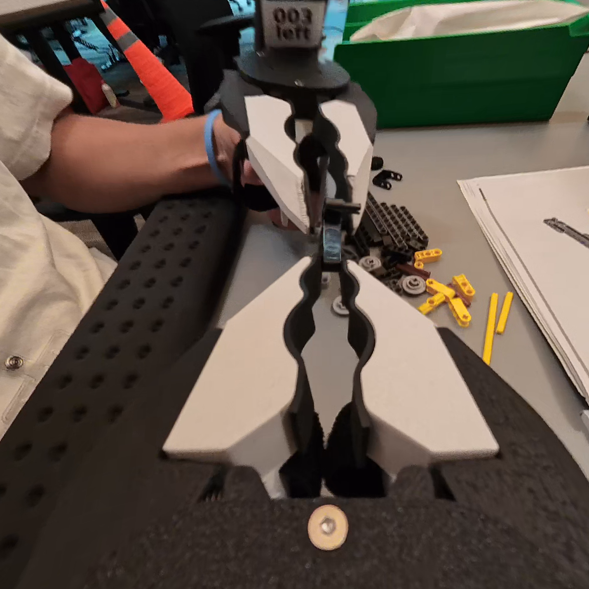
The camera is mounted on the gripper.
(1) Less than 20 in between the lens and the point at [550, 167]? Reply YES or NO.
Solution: YES
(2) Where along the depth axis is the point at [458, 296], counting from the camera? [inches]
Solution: 9.5
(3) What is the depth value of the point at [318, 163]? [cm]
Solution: 21.4
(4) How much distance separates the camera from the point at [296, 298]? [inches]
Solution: 4.3
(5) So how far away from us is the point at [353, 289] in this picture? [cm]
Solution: 11.4
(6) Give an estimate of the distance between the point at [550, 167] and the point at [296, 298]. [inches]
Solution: 14.9
